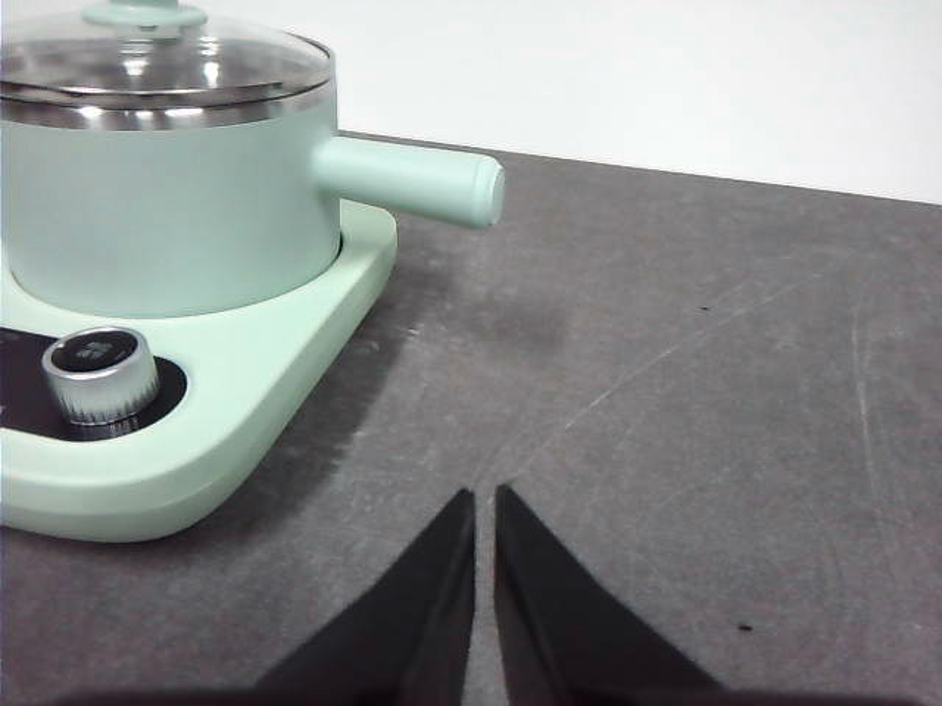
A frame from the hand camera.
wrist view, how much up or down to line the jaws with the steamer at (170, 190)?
Up 4 cm.

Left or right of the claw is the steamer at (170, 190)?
Left.

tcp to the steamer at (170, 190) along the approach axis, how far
Around 16 cm.

